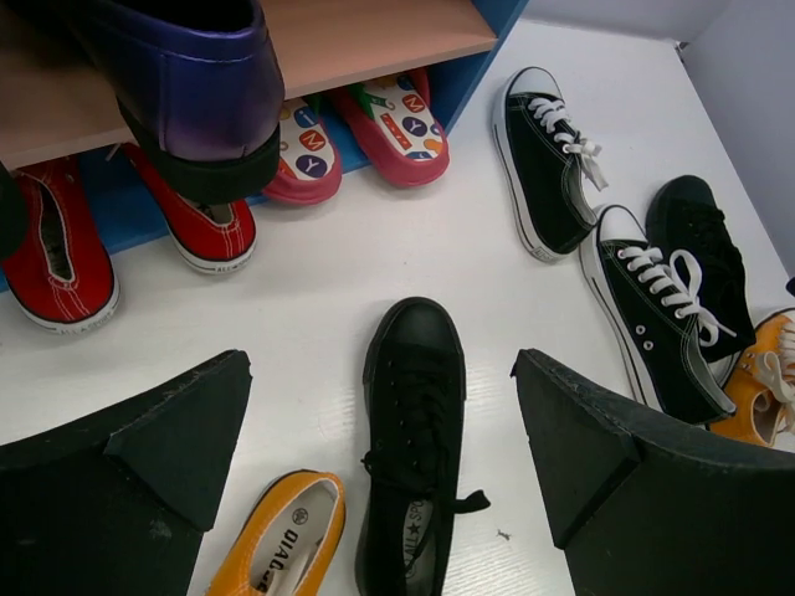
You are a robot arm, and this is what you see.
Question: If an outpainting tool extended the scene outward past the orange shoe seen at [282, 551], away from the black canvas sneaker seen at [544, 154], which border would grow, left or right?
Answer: left

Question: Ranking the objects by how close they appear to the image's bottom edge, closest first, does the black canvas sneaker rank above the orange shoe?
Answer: no

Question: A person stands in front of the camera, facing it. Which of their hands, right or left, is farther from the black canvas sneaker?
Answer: right

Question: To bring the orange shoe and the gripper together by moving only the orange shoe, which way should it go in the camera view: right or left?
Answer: right

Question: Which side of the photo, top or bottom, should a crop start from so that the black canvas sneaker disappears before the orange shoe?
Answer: top

